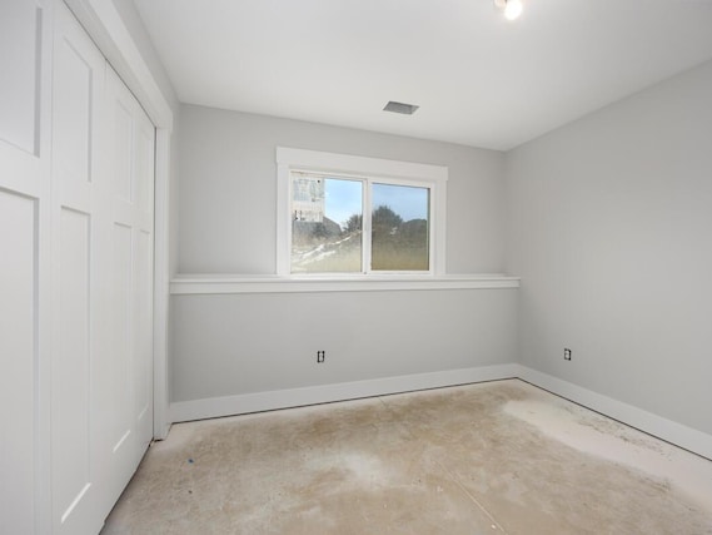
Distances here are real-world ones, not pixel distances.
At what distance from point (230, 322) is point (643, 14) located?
3.13 m

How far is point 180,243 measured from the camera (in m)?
2.61

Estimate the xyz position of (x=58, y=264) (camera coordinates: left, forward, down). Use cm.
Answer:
(98, 109, -1)

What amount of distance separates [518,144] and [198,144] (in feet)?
10.2

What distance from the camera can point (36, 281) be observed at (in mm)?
986

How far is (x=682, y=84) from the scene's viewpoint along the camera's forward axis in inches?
83.9

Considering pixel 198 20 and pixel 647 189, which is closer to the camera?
pixel 198 20

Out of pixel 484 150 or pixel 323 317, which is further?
pixel 484 150

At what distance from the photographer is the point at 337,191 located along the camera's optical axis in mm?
3104

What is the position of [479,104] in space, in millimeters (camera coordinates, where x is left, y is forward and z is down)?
(-998, 2598, -1308)

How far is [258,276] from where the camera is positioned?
2.75m

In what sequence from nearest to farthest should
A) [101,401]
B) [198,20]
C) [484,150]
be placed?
[101,401]
[198,20]
[484,150]

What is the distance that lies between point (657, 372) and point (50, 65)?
11.8ft

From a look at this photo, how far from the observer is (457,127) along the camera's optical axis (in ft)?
9.91

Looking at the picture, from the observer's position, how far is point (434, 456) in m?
2.00

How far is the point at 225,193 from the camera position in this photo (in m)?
2.71

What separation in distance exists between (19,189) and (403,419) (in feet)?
8.09

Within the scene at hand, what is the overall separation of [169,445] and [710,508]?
9.84 ft

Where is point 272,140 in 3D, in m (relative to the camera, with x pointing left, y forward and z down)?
(0.72, 2.81, -1.09)

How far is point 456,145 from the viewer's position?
3443mm

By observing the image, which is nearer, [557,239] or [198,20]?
[198,20]

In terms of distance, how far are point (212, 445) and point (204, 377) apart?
0.53 m

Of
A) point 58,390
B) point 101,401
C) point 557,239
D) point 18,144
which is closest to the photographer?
point 18,144
